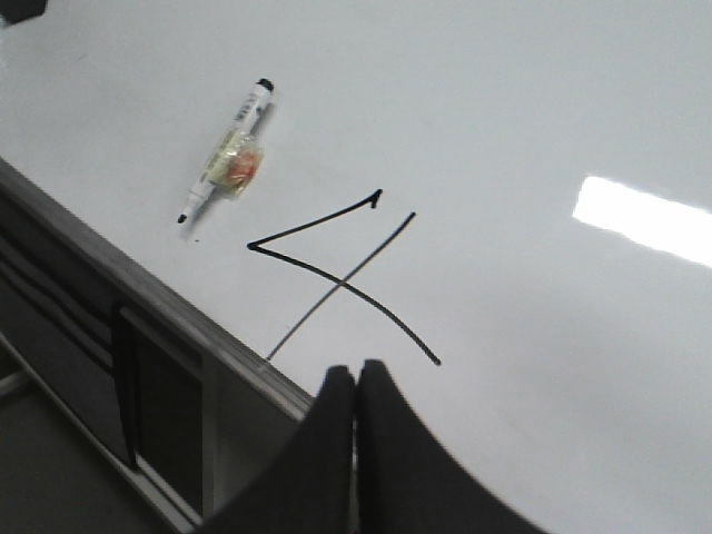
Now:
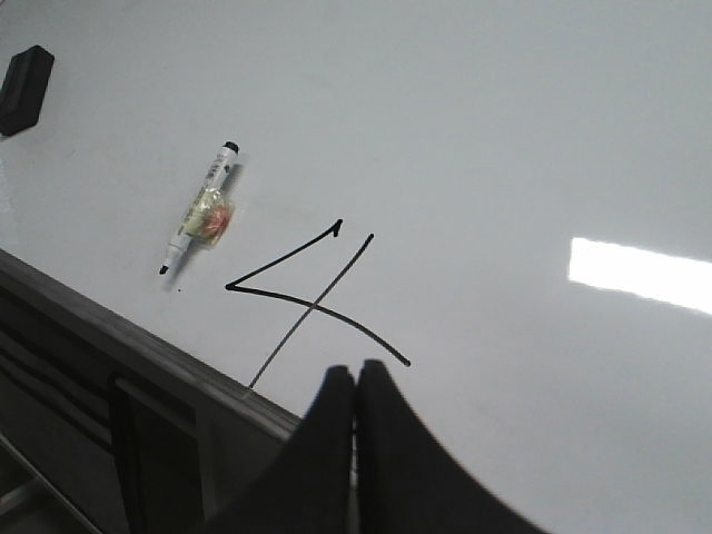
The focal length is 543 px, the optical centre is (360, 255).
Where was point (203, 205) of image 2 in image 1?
[229, 151]
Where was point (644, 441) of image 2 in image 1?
[681, 488]
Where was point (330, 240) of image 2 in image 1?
[367, 212]
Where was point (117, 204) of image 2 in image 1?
[132, 129]
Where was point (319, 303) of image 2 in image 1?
[348, 280]
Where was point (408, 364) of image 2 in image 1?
[438, 363]
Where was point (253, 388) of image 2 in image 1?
[270, 361]
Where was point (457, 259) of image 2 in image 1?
[506, 258]
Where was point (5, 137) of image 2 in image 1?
[8, 23]
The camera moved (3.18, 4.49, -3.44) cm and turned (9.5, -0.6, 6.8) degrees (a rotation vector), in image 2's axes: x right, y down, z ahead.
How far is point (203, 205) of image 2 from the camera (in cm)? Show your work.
In image 1: (229, 151)
Lens distortion: small
With the camera's turn undone = (229, 151) rotated by (-9.5, 0.6, -6.8) degrees = (231, 258)
Shift in y = 258 - 205 = 53 px
Pixels from centre = 258 - 255 = 3 px
Depth = (focal length * move down - pixels from centre * move ahead) / shift = (543 * 4.49 - 3 * (-3.44)) / 53 = (2438.07 - (-10.32)) / 53 = 2448.39 / 53 = 46.2 cm
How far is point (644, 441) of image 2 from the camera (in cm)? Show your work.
In image 1: (681, 488)
Lens distortion: small
With the camera's turn undone = (681, 488) rotated by (-9.5, 0.6, -6.8) degrees = (750, 560)
Shift in y = 560 - 441 = 119 px
Pixels from centre = 560 - 255 = 305 px
Depth = (focal length * move down - pixels from centre * move ahead) / shift = (543 * 4.49 - 305 * (-3.44)) / 119 = (2438.07 - (-1049.2)) / 119 = 3487.27 / 119 = 29.3 cm
